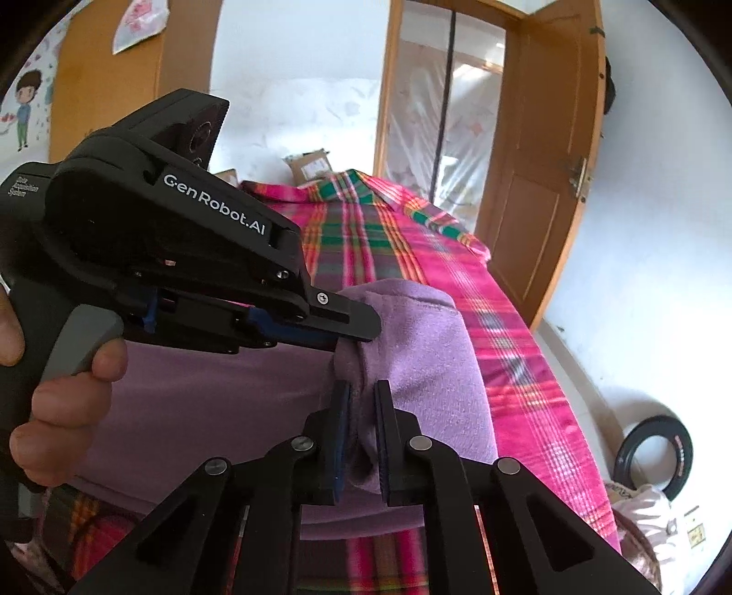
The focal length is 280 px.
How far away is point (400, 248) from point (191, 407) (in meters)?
0.37

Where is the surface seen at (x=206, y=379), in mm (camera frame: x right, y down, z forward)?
(-117, 47, 182)

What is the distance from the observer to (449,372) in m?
0.14

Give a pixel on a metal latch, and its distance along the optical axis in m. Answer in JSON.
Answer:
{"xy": [578, 176], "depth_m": 0.767}

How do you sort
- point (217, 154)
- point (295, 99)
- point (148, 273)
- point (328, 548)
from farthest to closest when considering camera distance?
point (217, 154)
point (295, 99)
point (328, 548)
point (148, 273)

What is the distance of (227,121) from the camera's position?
3.812ft

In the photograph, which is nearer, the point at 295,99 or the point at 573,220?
the point at 573,220

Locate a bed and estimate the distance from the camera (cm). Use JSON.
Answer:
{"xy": [525, 348], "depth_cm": 26.4}

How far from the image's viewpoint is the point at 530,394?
0.704 feet

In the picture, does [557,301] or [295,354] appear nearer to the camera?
[295,354]

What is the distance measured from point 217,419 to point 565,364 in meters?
1.57

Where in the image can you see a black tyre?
(653,453)

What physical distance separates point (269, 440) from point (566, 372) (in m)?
1.53

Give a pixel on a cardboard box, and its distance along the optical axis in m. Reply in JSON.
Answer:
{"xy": [311, 167], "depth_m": 1.265}

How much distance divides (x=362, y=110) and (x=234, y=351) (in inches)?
60.96

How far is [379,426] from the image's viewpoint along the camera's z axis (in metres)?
0.09

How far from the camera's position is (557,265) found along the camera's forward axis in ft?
3.22

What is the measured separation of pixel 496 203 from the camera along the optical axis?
1.59 m

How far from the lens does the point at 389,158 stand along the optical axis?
161.7 cm

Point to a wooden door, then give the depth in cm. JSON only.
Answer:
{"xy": [539, 183], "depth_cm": 107.2}

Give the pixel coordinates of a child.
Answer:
(25, 110)

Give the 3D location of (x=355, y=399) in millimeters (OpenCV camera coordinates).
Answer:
(-4, 38, 124)

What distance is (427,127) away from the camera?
59.64 inches
